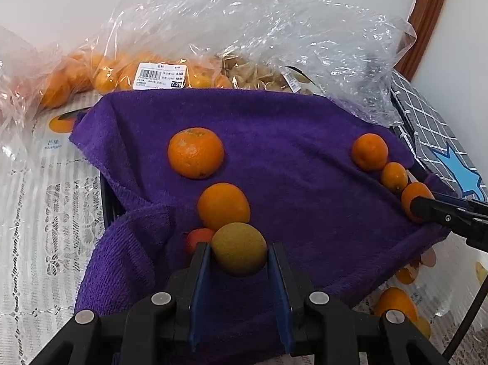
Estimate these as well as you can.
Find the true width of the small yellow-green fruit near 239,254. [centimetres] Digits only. 2.5
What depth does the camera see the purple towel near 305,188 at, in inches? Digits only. 8.5
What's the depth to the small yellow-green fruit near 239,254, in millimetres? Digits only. 111
